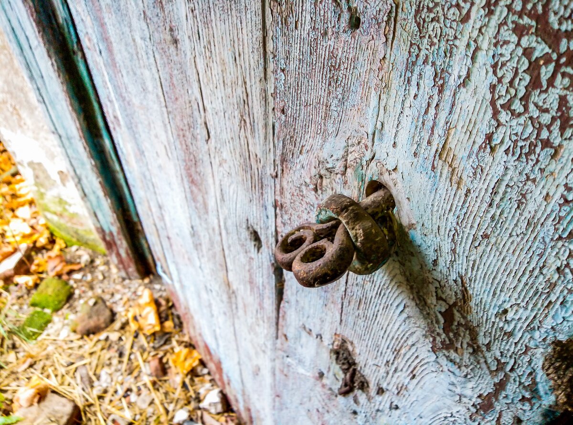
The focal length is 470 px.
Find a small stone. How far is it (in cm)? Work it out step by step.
Position in the image: (51, 293)
Endpoints: (29, 304), (70, 285)
Size in the image = √((70 − 29)² + (304 − 285)²) = 45 px
Physical size ≈ 9.0 cm
Depth = focal length × physical size ÷ size in the image = 470 × 9.0 ÷ 45 = 94.0 cm
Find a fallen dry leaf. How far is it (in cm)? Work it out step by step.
Position in the image: (145, 314)
Endpoints: (144, 289), (145, 334)
Size in the image = √((145 − 144)² + (334 − 289)²) = 45 px
Physical size ≈ 8.6 cm
Depth = focal length × physical size ÷ size in the image = 470 × 8.6 ÷ 45 = 89.8 cm
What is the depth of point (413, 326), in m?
0.37
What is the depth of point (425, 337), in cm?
36.6
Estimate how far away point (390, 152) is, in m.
0.34
